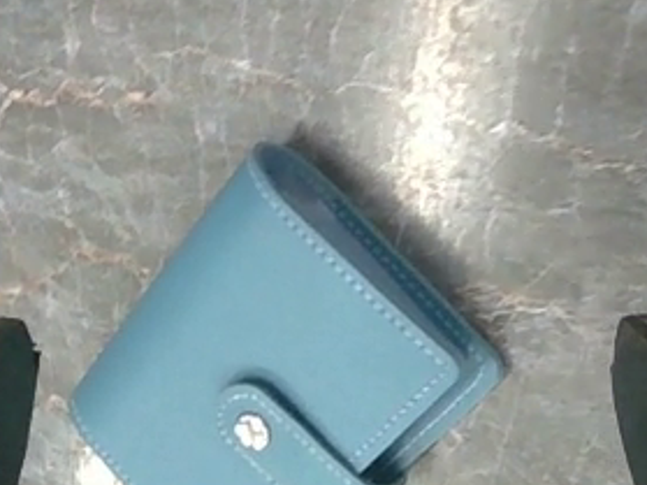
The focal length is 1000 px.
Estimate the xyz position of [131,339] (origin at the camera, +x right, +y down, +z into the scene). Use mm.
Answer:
(-52, 26, 271)

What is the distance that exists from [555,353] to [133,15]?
0.136 m

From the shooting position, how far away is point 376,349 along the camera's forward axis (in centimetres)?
23.0

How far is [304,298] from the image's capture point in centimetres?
23.5

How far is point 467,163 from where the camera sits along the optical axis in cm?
22.7

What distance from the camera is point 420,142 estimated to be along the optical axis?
0.231 m

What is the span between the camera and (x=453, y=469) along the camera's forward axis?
0.252 meters

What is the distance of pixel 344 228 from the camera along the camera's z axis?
9.29 inches

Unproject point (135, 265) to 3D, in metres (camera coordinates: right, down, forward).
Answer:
(-0.053, 0.006, 0.283)

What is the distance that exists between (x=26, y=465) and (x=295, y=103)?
0.162m

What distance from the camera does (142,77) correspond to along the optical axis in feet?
0.865

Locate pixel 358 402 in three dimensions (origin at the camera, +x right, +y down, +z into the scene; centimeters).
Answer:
(0.8, 3.7, 23.7)

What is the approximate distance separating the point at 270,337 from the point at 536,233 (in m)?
0.068

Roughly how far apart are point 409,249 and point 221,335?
2.03 inches

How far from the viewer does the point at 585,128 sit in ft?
0.698

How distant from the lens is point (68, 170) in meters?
0.284

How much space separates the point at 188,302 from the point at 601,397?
0.103 metres
